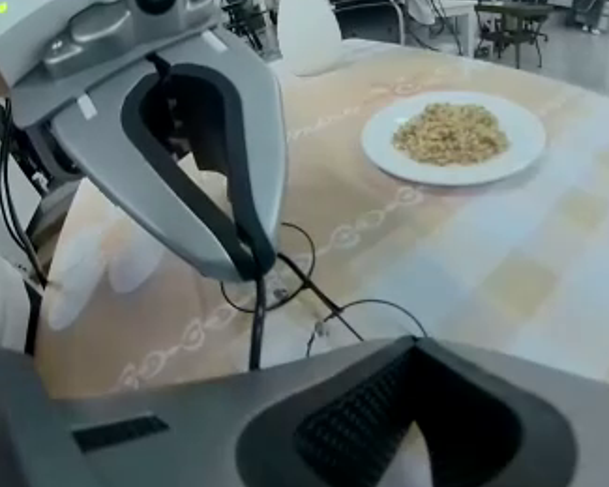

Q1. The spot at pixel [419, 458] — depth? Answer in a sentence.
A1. The image puts the spot at pixel [419, 458] at a depth of 9.9 cm.

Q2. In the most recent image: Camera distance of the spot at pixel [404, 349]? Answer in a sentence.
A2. The z-distance from the camera to the spot at pixel [404, 349] is 10.5 cm.

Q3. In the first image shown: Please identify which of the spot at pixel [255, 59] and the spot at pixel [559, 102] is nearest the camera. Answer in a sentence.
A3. From the camera's viewpoint, the closer of the spot at pixel [255, 59] and the spot at pixel [559, 102] is the spot at pixel [255, 59].

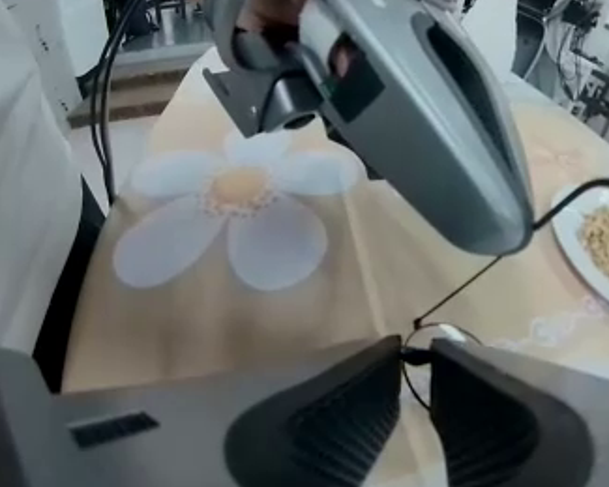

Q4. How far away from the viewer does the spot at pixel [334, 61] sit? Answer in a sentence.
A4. The spot at pixel [334, 61] lies at roughly 9.5 cm from the camera.

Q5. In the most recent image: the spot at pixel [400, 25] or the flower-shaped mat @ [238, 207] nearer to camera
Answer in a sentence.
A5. Comparing the spot at pixel [400, 25] with the flower-shaped mat @ [238, 207], the nearer to the camera is the spot at pixel [400, 25].

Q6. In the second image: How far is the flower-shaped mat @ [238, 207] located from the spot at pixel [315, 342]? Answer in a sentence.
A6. As the crow flies, the flower-shaped mat @ [238, 207] to the spot at pixel [315, 342] is 10.8 cm.

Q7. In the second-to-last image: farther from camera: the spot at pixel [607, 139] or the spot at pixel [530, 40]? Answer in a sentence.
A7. Between the spot at pixel [607, 139] and the spot at pixel [530, 40], the more distant from the lens is the spot at pixel [530, 40].

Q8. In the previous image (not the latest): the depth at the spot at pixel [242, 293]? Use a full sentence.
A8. The distance between the camera and the spot at pixel [242, 293] comes out to 17.5 cm.

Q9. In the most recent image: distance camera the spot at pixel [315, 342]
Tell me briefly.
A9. The spot at pixel [315, 342] sits 14.5 cm from the camera.

